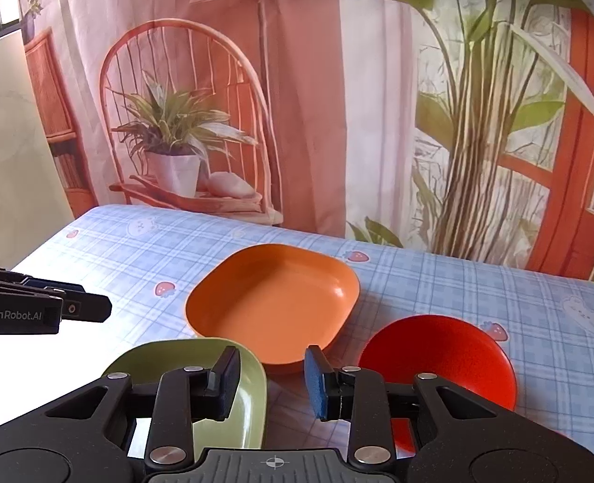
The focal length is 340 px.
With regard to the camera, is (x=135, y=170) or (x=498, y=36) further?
(x=135, y=170)

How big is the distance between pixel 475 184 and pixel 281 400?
36.0 cm

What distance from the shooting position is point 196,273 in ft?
1.32

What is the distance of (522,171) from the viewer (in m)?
0.37

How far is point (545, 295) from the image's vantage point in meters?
0.33

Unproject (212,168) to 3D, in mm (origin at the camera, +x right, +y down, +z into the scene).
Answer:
(-146, -130, 596)

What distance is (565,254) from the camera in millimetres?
374

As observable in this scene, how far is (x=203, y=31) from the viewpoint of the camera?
0.45 m

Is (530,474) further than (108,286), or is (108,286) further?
(108,286)

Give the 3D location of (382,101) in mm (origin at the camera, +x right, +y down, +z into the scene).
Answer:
(112, -181, 418)

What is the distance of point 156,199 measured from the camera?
70.9 cm

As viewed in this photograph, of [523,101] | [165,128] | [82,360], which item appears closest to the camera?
[82,360]

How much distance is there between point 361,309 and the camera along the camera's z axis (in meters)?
0.34

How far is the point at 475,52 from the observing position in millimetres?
325

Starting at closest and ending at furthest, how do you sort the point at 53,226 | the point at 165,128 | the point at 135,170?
the point at 165,128 → the point at 135,170 → the point at 53,226

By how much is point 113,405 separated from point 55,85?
91.4 centimetres

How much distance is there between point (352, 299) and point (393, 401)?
0.24 m

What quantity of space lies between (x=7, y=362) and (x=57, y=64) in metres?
0.70

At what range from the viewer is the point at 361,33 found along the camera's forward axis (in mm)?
374

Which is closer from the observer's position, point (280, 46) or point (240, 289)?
point (240, 289)

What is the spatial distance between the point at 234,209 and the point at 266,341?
1.179ft

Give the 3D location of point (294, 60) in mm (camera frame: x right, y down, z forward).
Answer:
(1, -247, 430)

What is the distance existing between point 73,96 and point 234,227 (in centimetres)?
56.6
